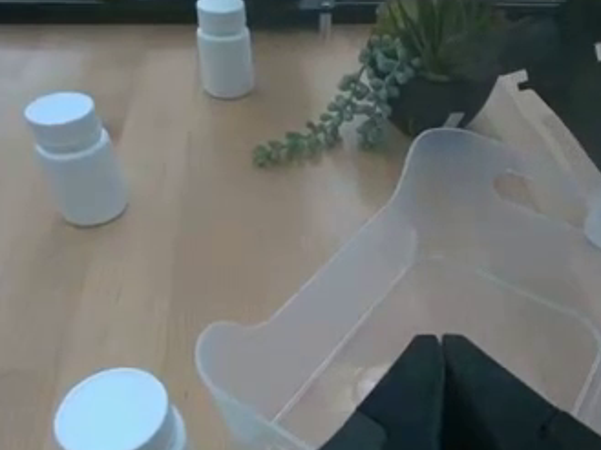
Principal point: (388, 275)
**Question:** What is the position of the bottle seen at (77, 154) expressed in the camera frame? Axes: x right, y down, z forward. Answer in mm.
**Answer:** [-173, -66, 330]

